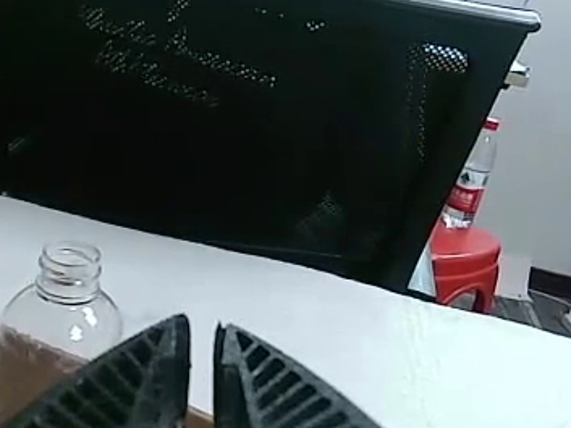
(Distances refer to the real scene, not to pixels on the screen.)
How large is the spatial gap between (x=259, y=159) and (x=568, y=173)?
179.9 centimetres

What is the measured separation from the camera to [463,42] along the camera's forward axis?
1.935 feet

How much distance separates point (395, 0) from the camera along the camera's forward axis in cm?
57.2

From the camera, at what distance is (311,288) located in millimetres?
469

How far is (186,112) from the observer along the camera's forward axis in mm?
660

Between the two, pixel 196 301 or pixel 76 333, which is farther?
pixel 196 301

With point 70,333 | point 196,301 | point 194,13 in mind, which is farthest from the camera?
point 194,13

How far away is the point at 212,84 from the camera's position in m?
0.641

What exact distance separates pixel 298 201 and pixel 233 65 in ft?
0.508

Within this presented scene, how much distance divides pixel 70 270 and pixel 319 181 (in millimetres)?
495

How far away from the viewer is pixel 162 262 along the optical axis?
0.453 metres

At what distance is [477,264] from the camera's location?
1.708m

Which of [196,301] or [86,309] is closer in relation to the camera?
[86,309]

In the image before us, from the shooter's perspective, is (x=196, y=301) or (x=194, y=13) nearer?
(x=196, y=301)

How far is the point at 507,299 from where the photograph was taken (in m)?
2.151

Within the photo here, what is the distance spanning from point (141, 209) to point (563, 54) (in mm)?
1754

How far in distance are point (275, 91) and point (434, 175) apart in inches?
6.72

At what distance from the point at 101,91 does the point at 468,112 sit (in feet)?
1.060

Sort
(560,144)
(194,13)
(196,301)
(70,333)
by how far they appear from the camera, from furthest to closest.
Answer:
(560,144) → (194,13) → (196,301) → (70,333)

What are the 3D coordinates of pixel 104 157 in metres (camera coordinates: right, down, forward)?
(-0.176, -0.055, 0.699)

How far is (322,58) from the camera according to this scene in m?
0.617

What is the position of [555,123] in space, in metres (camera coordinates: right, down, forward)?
(0.787, -0.264, 2.213)

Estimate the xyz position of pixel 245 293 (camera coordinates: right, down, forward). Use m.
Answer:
(-0.025, 0.048, 0.443)
